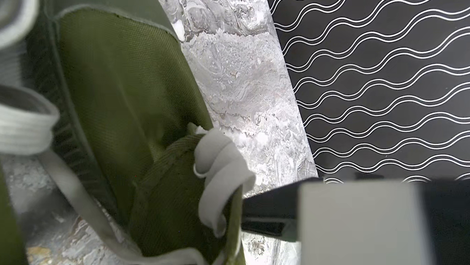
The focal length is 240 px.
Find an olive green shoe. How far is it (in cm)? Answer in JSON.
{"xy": [106, 20], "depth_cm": 12.5}
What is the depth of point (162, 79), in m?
0.157
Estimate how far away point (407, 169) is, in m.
0.486
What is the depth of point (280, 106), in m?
0.404
